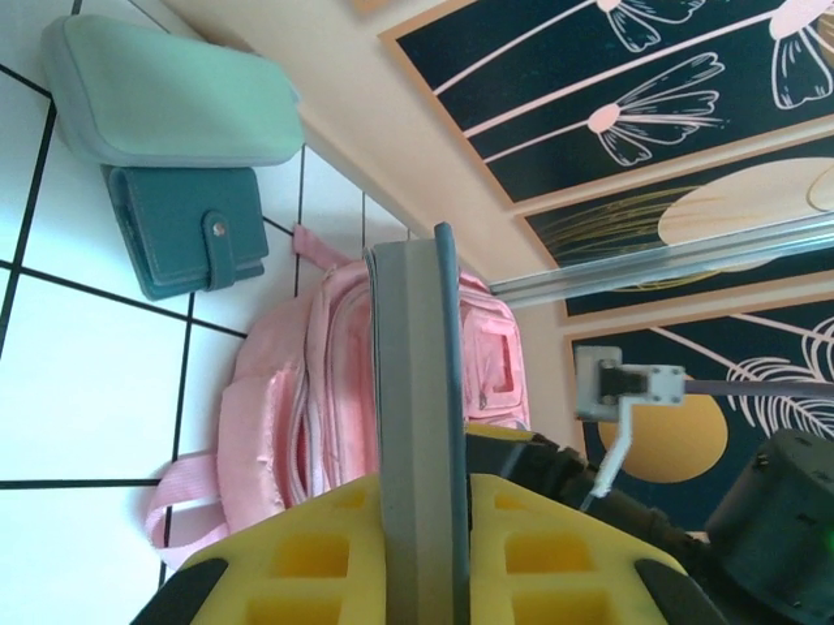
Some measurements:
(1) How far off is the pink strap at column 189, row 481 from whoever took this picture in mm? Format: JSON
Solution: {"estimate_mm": 305}
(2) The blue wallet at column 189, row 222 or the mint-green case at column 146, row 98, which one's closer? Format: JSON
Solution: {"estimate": "mint-green case"}
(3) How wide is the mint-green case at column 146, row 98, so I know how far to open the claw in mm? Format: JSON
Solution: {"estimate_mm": 77}
